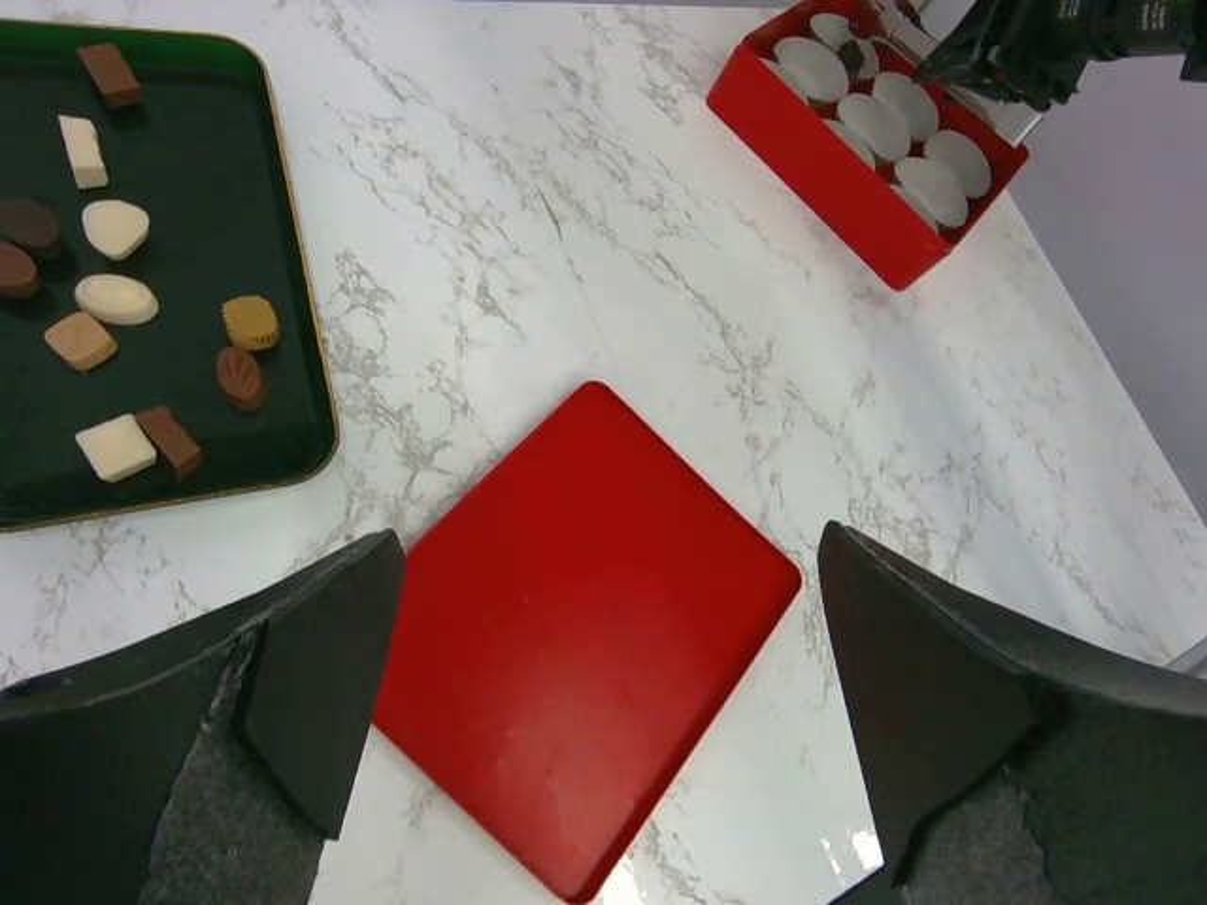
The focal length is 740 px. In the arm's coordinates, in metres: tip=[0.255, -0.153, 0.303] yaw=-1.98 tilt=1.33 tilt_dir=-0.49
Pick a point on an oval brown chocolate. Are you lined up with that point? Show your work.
Oval brown chocolate: at (240, 378)
Going straight down, the gripper lands at: (436, 700)
Gap right in the picture ≈ -0.127 m
Gap up in the picture ≈ 0.164 m
Picture right, in the arm's axes = (cos(yaw), sin(yaw)) = (cos(-1.98), sin(-1.98)) = (-0.398, -0.917)
Picture up, in the arm's axes = (-sin(yaw), cos(yaw)) = (0.917, -0.398)
Move = gap right * picture right + gap up * picture up = -0.127 * (-0.398, -0.917) + 0.164 * (0.917, -0.398) = (0.201, 0.051) m
Target = tip + move = (0.255, -0.153) + (0.201, 0.051) = (0.456, -0.102) m
Length of the move = sqrt(0.201^2 + 0.051^2) = 0.207 m
Lined up (within 0.02 m)? 0.207 >= 0.02, so no
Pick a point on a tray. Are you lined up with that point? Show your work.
Tray: at (593, 598)
Going straight down, the gripper lands at: (436, 700)
Gap right in the picture ≈ 0.087 m
Gap up in the picture ≈ 0.063 m
Picture right, in the arm's axes = (cos(yaw), sin(yaw)) = (cos(-1.98), sin(-1.98)) = (-0.398, -0.917)
Picture up, in the arm's axes = (-sin(yaw), cos(yaw)) = (0.917, -0.398)
Move = gap right * picture right + gap up * picture up = 0.087 * (-0.398, -0.917) + 0.063 * (0.917, -0.398) = (0.023, -0.105) m
Target = tip + move = (0.255, -0.153) + (0.023, -0.105) = (0.278, -0.258) m
Length of the move = sqrt(0.023^2 + (-0.105)^2) = 0.107 m
Lined up (within 0.02 m)? 0.107 >= 0.02, so no
